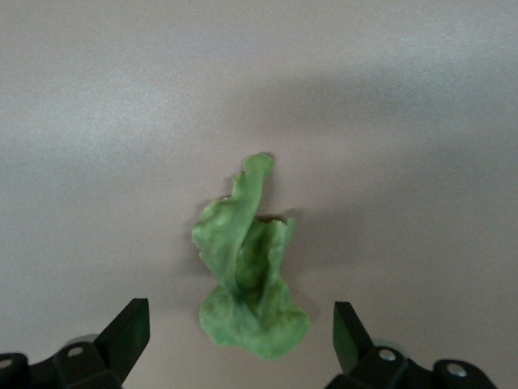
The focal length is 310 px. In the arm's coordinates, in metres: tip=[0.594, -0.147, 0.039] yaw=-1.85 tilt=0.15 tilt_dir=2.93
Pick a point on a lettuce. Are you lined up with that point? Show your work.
Lettuce: at (247, 267)
Going straight down, the gripper lands at: (243, 295)
Gap right in the image ≈ 0.003 m
Gap up in the image ≈ 0.015 m
Image right, in the arm's axes = (cos(yaw), sin(yaw)) = (cos(-1.85), sin(-1.85)) = (-0.276, -0.961)
Image up, in the arm's axes = (-sin(yaw), cos(yaw)) = (0.961, -0.276)
Move = gap right * image right + gap up * image up = 0.003 * (-0.276, -0.961) + 0.015 * (0.961, -0.276) = (0.014, -0.007) m
New position = tip + move = (0.594, -0.147) + (0.014, -0.007) = (0.608, -0.154) m
Distance to move = sqrt(0.014^2 + (-0.007)^2) = 0.016 m
Lined up (within 0.02 m)? 0.016 < 0.02, so yes
